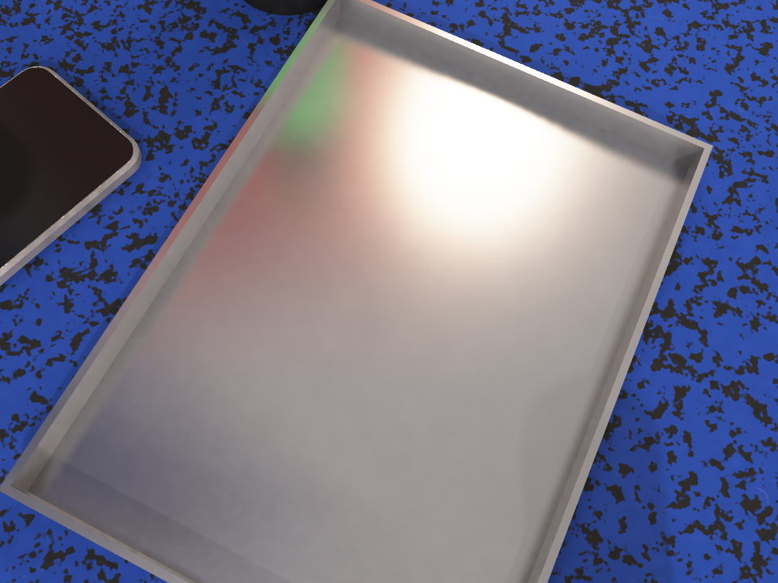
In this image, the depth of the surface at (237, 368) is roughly 306 millimetres.
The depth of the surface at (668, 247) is 319 millimetres.
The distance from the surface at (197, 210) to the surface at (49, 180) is 68 millimetres.
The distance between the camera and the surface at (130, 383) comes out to 301 millimetres.
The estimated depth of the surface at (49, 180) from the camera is 326 millimetres.
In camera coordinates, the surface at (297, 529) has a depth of 284 millimetres.
